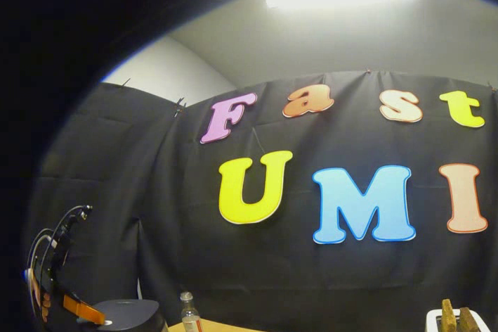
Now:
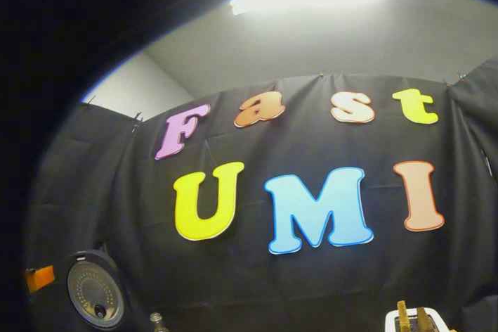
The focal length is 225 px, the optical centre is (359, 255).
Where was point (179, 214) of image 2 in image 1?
[223, 197]
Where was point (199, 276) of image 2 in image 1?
[236, 261]
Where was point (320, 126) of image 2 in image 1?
[368, 122]
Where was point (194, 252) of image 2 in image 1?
[235, 236]
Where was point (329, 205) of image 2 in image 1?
[375, 200]
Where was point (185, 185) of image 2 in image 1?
[231, 169]
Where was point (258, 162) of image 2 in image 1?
[307, 153]
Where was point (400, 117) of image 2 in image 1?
[447, 119]
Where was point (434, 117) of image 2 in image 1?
[480, 120]
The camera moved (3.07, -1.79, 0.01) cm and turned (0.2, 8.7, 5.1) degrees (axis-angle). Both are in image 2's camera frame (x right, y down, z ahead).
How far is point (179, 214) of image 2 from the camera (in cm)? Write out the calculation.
Same point in image 1: (223, 197)
Lens distortion: too large to triangulate
Depth ≈ 63.9 cm
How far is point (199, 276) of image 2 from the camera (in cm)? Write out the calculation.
Same point in image 1: (236, 261)
Lens distortion: too large to triangulate
Depth ≈ 66.7 cm
